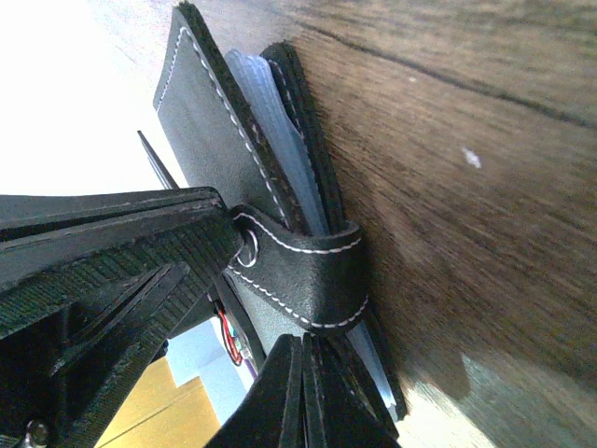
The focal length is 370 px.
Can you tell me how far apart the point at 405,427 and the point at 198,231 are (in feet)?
0.280

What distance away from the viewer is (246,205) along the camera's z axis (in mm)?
87

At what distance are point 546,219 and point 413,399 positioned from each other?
0.070 m

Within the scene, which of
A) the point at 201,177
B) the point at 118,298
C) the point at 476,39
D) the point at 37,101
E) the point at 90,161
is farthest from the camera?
the point at 90,161

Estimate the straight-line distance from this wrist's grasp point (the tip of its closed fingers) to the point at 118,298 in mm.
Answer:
51

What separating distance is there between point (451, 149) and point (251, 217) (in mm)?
46

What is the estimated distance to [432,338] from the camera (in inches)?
3.00

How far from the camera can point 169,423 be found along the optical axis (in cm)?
336.8

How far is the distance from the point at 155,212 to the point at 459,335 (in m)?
0.068

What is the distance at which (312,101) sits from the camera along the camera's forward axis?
3.06 inches

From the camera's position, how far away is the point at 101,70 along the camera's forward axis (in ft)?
1.575

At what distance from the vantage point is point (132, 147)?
568 millimetres

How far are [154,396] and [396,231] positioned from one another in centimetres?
407.4

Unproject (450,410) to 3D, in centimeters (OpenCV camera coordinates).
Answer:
(3.5, 4.2, 8.2)

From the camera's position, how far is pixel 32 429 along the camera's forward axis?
0.266 feet

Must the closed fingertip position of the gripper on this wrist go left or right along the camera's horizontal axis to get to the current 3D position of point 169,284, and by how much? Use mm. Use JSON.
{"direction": "left", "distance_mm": 32}

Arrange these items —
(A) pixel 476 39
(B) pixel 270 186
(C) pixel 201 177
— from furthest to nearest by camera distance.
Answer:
1. (C) pixel 201 177
2. (B) pixel 270 186
3. (A) pixel 476 39

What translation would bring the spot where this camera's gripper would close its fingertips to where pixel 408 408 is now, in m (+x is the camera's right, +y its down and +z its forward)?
(0.030, 0.017, 0.006)

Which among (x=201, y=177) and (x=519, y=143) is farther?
(x=201, y=177)

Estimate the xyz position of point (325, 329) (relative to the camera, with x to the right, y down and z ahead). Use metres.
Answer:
(0.006, 0.022, 0.077)

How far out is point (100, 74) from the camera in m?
0.482

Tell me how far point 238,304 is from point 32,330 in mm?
211

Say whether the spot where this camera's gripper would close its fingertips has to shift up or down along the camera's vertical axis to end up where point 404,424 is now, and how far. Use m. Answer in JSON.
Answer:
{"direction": "down", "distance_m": 0.026}

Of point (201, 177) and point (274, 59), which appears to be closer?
point (274, 59)

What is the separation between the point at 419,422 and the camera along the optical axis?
0.324 ft

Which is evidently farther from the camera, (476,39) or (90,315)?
(90,315)

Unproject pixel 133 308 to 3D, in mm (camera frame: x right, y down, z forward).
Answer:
(-41, 21, 92)
